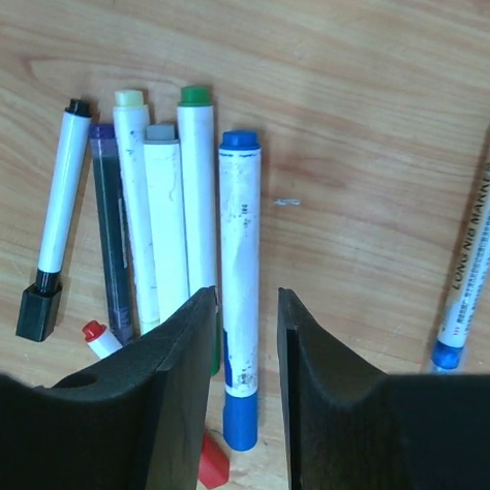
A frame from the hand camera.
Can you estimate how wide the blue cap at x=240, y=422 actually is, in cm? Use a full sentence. A grasp on the blue cap at x=240, y=422 requires a jaw opening of about 1.5 centimetres.
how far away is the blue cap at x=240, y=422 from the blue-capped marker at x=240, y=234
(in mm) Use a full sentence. A straight line from the blue-capped marker at x=240, y=234 to the blue cap at x=240, y=422 would be 91 millimetres long.
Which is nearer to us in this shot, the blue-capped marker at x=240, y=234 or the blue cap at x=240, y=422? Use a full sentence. Of the blue cap at x=240, y=422 and the blue-capped marker at x=240, y=234, the one nearer the lens is the blue-capped marker.
